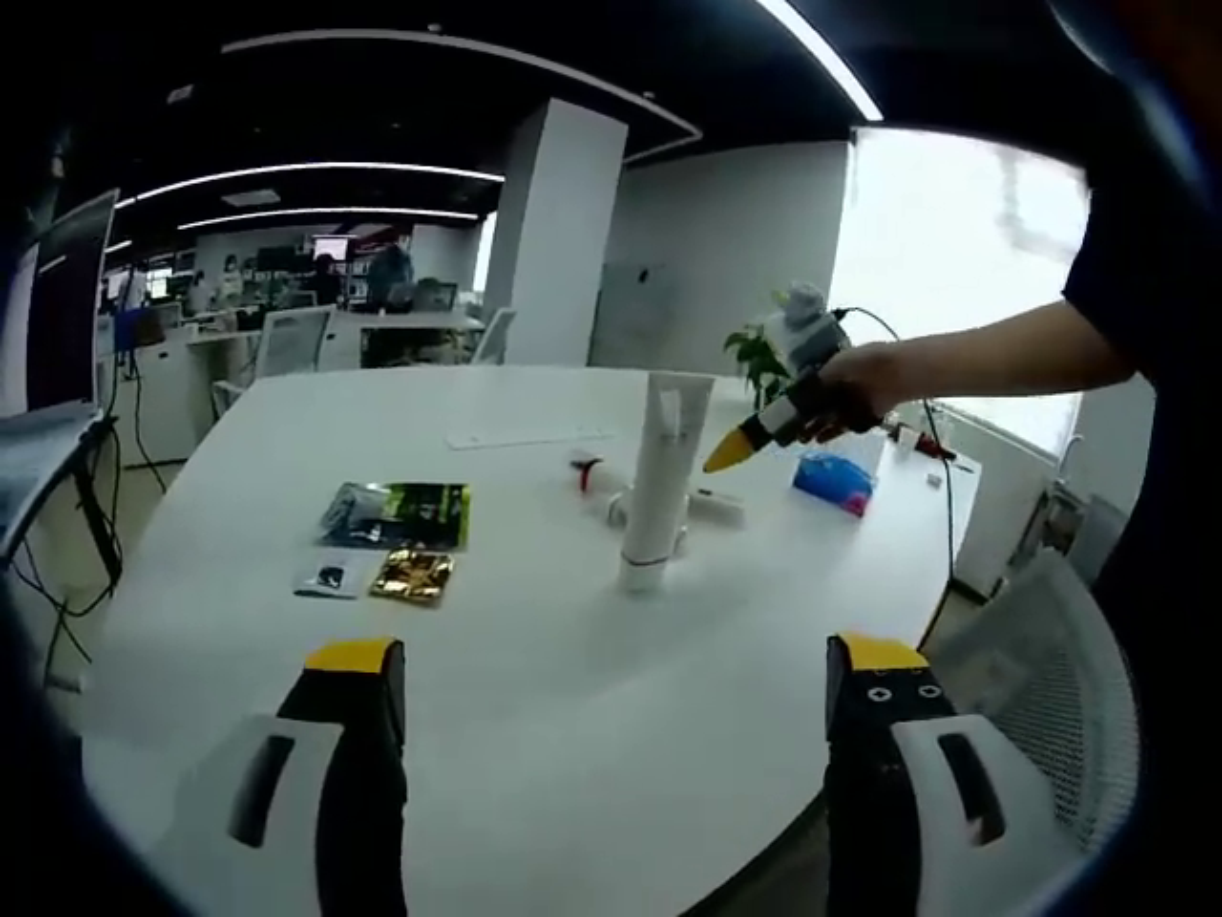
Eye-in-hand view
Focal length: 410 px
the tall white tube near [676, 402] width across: 0.041 m
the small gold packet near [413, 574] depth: 0.299 m
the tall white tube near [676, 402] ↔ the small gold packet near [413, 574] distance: 0.254 m
